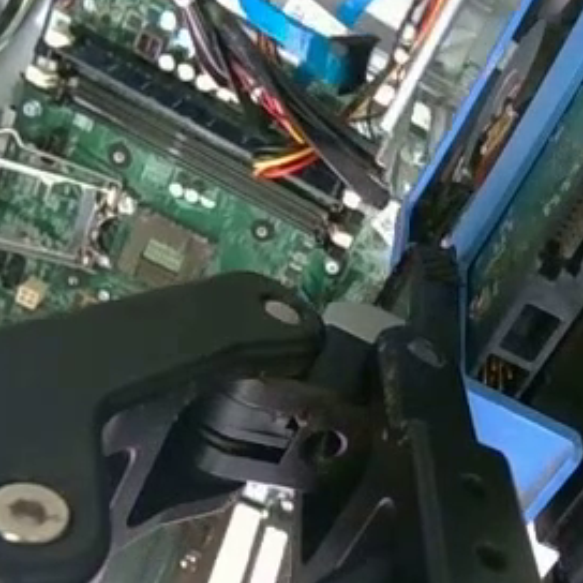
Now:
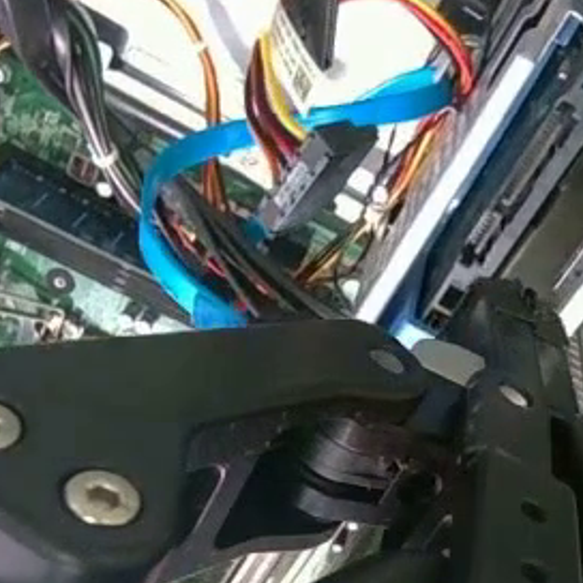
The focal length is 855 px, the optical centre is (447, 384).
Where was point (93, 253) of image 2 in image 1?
[157, 116]
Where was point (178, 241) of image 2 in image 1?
[241, 84]
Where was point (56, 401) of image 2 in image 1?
on the gripper
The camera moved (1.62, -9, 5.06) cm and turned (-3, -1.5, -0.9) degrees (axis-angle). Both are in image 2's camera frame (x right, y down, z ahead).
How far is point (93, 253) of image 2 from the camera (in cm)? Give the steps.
Match in image 1: (157, 116)
Lens distortion: small
With the camera's turn undone = (157, 116) rotated by (3, 1.5, 0.9) degrees = (181, 64)
Disparity in y = 64 − 253 = -189 px
Pixels from centre = 64 − 384 = -320 px
Depth = (focal length × move down − pixels from centre × move ahead) / disparity = (855 × (-9) − (-320) × 5.06) / (-189) = (-7695 − (-1619.2)) / (-189) = -6075.8 / (-189) = 32.1 cm
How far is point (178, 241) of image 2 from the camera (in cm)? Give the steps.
Match in image 1: (241, 84)
Lens distortion: small
With the camera's turn undone = (241, 84) rotated by (3, 1.5, 0.9) degrees = (266, 32)
Disparity in y = 32 − 241 = -209 px
Pixels from centre = 32 − 384 = -352 px
Depth = (focal length × move down − pixels from centre × move ahead) / disparity = (855 × (-9) − (-352) × 5.06) / (-209) = (-7695 − (-1781.12)) / (-209) = -5913.88 / (-209) = 28.3 cm
